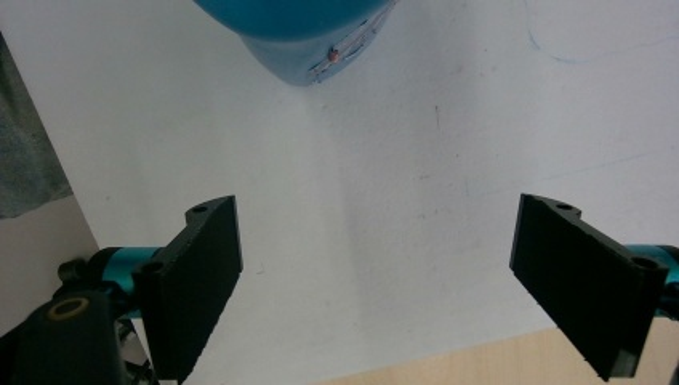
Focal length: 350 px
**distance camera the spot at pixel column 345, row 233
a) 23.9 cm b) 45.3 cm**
a

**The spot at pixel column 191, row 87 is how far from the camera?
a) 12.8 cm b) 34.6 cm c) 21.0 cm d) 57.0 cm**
c

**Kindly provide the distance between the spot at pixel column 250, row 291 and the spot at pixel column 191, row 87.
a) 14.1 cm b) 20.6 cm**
a

